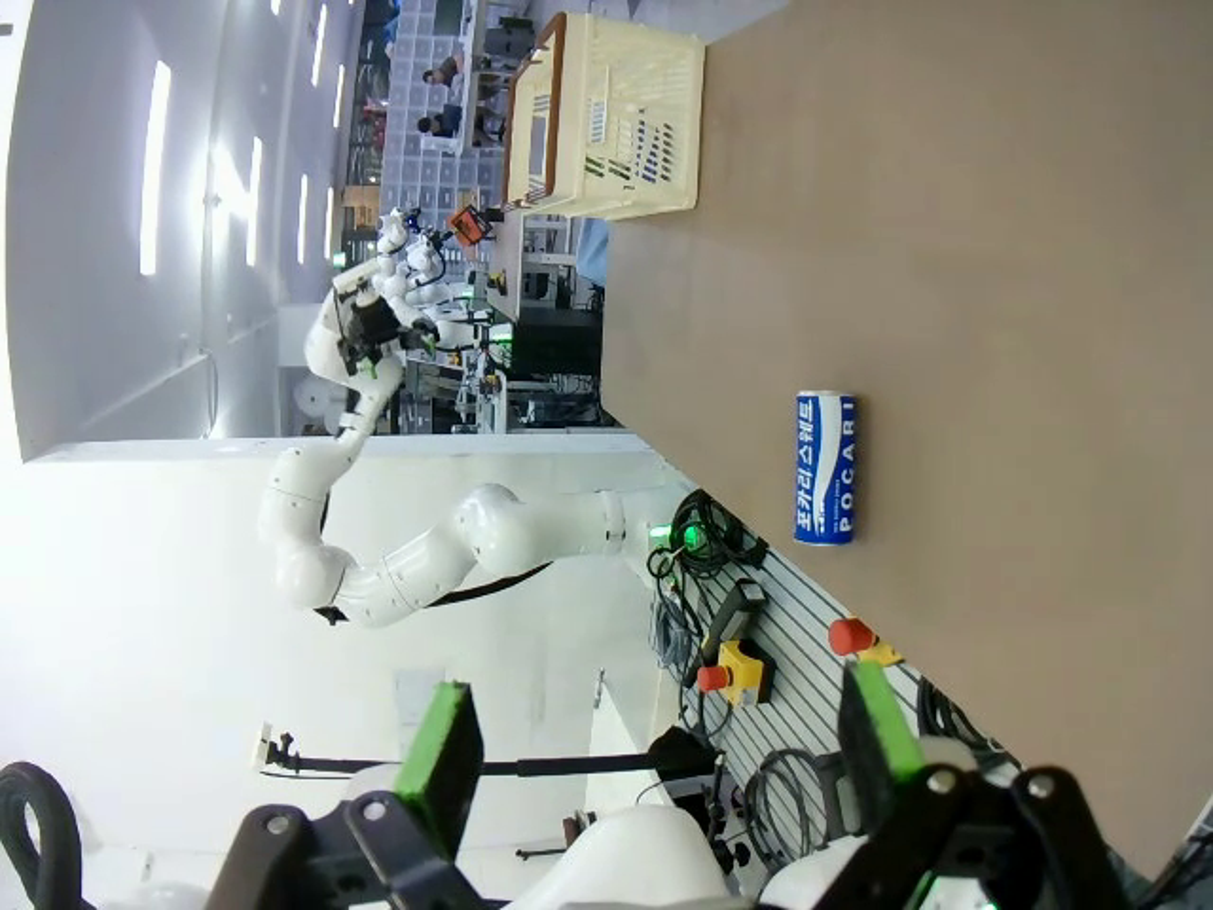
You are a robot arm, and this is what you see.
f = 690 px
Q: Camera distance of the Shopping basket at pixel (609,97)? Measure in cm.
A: The Shopping basket at pixel (609,97) sits about 78.8 centimetres away.
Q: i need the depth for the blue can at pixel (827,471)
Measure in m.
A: I'd say 0.564 metres.
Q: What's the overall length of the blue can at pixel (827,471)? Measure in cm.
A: I'd put the blue can at pixel (827,471) at 13.0 centimetres.
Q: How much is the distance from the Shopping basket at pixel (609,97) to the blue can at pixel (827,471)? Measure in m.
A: I'd say 0.558 metres.
